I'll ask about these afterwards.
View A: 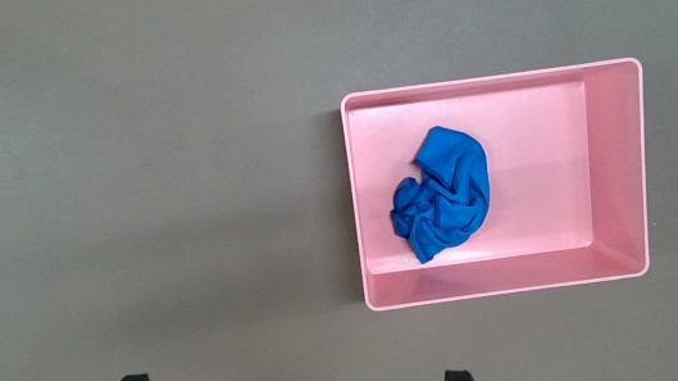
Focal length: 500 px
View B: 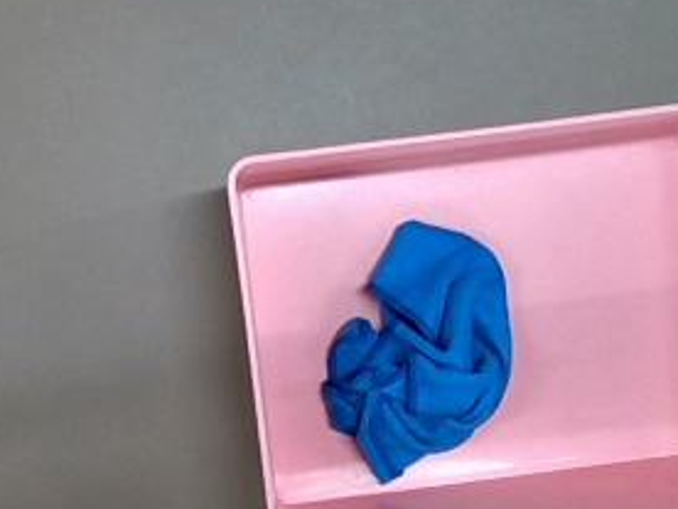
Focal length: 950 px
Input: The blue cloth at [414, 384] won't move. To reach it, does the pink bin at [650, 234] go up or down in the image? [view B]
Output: down
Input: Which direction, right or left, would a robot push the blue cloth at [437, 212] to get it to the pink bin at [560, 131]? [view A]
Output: right
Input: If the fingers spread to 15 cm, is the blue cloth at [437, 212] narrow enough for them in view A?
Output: yes
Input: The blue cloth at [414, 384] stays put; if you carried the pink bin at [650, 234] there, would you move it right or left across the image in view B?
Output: left
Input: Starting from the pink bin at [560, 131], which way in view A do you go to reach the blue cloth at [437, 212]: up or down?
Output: down
